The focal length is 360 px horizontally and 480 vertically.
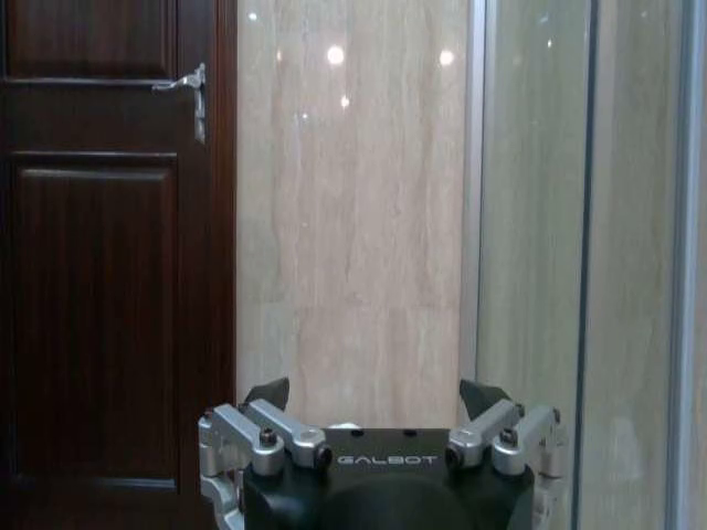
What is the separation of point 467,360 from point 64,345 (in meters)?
0.99

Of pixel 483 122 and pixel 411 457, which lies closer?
pixel 411 457

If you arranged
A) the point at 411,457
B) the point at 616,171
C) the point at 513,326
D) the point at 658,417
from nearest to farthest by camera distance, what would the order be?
the point at 411,457, the point at 658,417, the point at 616,171, the point at 513,326

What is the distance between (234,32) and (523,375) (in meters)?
0.75

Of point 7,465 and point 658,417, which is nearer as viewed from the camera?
point 658,417

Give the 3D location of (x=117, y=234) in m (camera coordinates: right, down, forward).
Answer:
(-0.603, -0.068, 0.886)

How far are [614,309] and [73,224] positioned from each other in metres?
1.12

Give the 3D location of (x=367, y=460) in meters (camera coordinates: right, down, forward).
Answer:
(0.003, 0.050, 0.125)

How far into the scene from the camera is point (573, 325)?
409mm

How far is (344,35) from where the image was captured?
2.523 ft

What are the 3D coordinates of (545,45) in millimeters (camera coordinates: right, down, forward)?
(268, -240, 504)

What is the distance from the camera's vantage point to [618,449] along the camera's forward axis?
35.6 centimetres

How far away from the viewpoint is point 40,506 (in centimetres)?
91.4

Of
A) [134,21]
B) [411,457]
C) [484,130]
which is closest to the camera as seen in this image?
[411,457]

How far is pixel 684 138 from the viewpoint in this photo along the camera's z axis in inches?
12.32

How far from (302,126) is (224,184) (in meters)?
0.19

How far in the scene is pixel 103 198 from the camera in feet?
2.90

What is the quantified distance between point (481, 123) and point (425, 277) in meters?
0.27

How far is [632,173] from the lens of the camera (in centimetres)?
35.2

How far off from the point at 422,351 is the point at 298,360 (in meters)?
0.27

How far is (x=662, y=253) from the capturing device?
1.063ft

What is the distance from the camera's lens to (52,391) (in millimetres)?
903

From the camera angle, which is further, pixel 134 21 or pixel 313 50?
pixel 134 21
